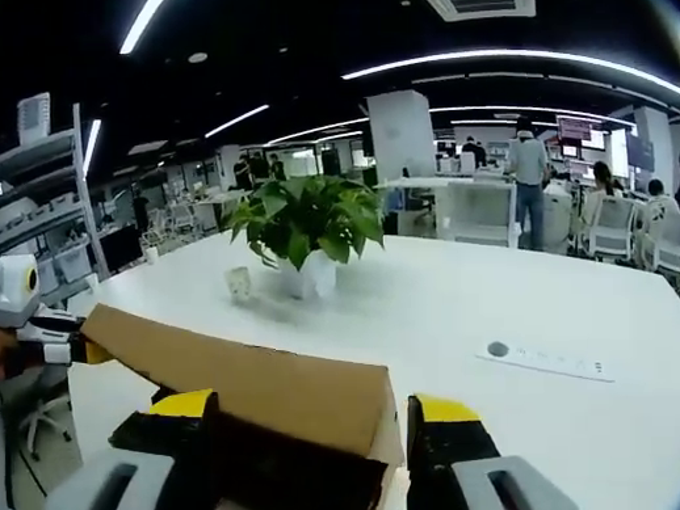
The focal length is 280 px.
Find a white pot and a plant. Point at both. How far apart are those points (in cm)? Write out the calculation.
White pot: pixel (315, 281), depth ≈ 67.7 cm
Plant: pixel (294, 218), depth ≈ 58.9 cm
Offset across the image ≈ 14.6 cm
Depth offset = 67.7 − 58.9 = 8.8 cm
Distance = √(offset across the image² + depth offset²) = √(14.6² + 8.8²) = 17.0 cm
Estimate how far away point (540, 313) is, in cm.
43.7
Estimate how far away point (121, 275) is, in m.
1.21
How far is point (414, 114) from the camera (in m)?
4.53
